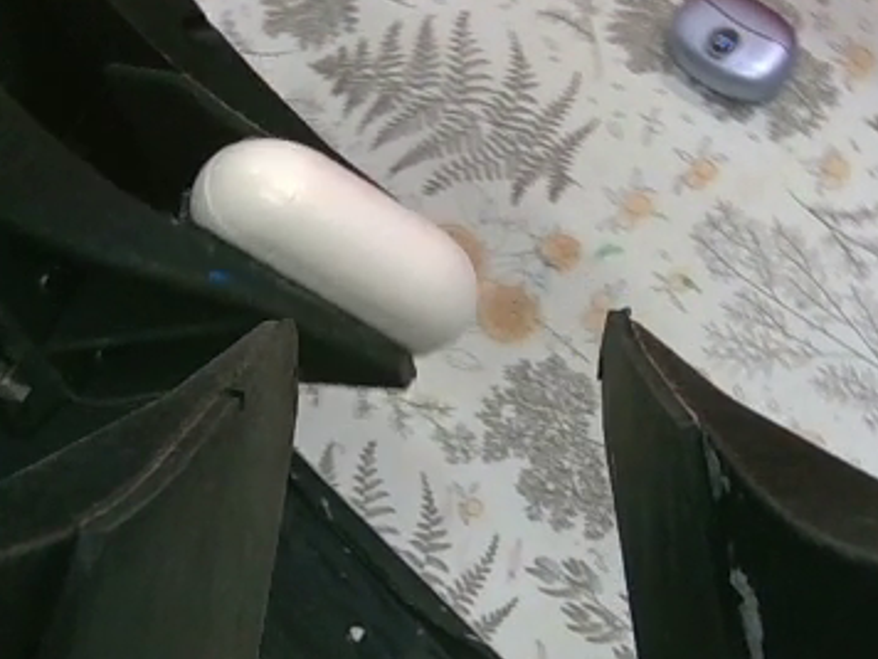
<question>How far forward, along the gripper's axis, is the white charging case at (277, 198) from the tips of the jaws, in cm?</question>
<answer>About 4.9 cm, forward only.</answer>
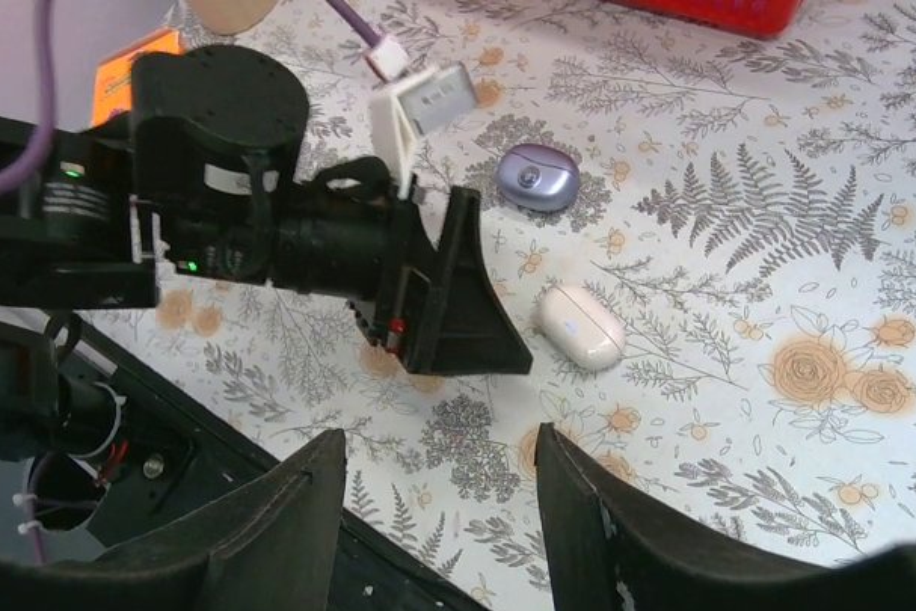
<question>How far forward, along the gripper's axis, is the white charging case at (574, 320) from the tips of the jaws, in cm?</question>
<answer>About 20.5 cm, forward only.</answer>
